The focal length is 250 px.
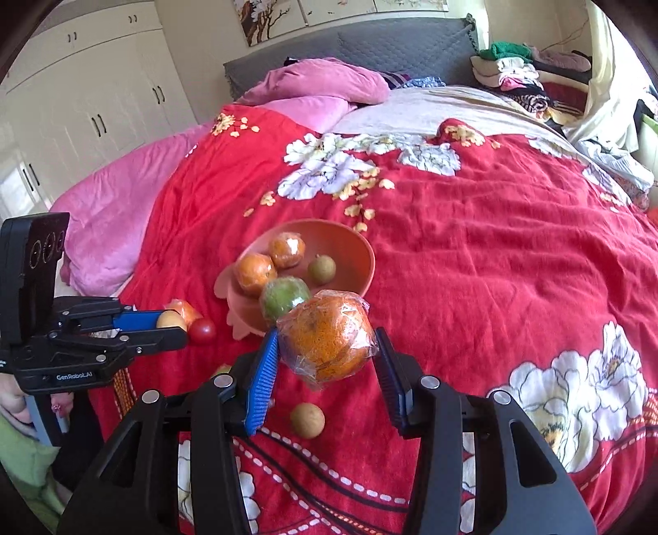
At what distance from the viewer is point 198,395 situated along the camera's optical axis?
0.068 m

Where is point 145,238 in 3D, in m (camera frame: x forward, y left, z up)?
(0.369, 0.325, 0.059)

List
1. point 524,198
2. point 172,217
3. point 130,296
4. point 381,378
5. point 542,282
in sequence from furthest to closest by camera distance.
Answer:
point 172,217 > point 130,296 > point 524,198 > point 542,282 > point 381,378

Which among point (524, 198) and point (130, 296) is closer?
point (524, 198)

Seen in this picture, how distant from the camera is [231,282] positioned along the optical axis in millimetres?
251

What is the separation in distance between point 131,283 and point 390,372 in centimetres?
45.2

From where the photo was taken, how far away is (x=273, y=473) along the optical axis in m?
0.126

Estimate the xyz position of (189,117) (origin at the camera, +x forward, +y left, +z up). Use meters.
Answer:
(2.164, 1.545, 1.743)

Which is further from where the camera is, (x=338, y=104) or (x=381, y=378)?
(x=338, y=104)

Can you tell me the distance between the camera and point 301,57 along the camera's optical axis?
4.870 ft

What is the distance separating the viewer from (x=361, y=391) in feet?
0.502

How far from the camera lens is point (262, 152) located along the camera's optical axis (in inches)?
18.14

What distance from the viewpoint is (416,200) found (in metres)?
0.278

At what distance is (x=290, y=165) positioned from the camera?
47.8cm

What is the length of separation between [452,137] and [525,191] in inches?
8.37

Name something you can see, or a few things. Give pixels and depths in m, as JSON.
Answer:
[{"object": "wrapped orange", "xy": [325, 338], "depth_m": 0.099}]

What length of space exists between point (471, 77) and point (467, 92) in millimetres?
637

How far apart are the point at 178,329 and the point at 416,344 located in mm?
169
